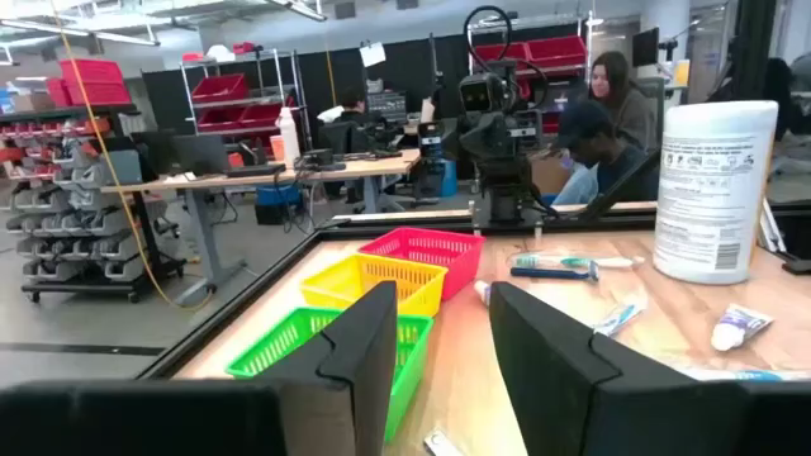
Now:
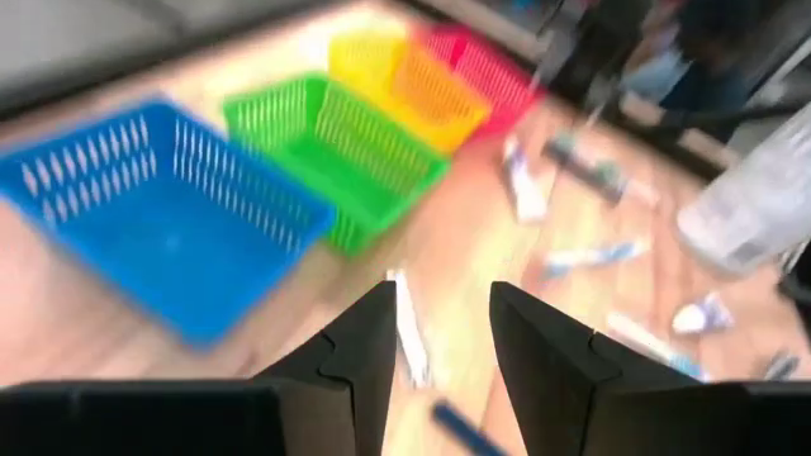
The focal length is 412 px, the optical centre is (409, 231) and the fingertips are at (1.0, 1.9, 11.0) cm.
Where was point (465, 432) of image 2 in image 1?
out of view
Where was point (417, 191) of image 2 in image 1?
[416, 352]
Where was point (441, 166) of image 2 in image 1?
[428, 322]
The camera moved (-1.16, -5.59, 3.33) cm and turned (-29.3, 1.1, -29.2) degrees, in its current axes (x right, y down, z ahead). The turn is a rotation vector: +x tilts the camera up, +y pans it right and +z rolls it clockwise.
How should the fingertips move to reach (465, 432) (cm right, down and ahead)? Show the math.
Match in image 1: out of view, so can't triangulate
Estimated depth ≈ 25.9 cm
Right of the camera ≈ 3.6 cm
Down from the camera ≈ 12.8 cm
From the fingertips = (right, down, depth) − fingertips = (3.6, 12.8, 25.9) − (1.0, 1.9, 11.0) = (2.6, 10.9, 14.9) cm
Between the fingers? no
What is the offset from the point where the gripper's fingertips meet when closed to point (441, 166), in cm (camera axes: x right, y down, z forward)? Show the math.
Match in image 1: (428, 322)
Lens distortion: small
Without the rotation = (428, 322) rotated by (29.3, -1.1, 29.2) degrees = (427, 111)
Parallax in y = 111 − 166 = -55 px
Pixels from centre = 111 − 231 = -120 px
Depth = (focal length × move down − pixels from centre × move ahead) ÷ parallax = (412 × (-5.59) − (-120) × 3.33) ÷ (-55) = (-2303.08 − (-399.6)) ÷ (-55) = -1903.48 ÷ (-55) = 34.6 cm
Right of the camera = (x − centre x) × depth ÷ focal length = (441 − 409) × 34.6 ÷ 412 = 2.7 cm
Down from the camera = (y − centre y) × depth ÷ focal length = (166 − 231) × 34.6 ÷ 412 = -5.5 cm
From the fingertips = (right, down, depth) − fingertips = (2.7, -5.5, 34.6) − (1.0, 1.9, 11.0) = (1.7, -7.4, 23.6) cm
Between the fingers? no
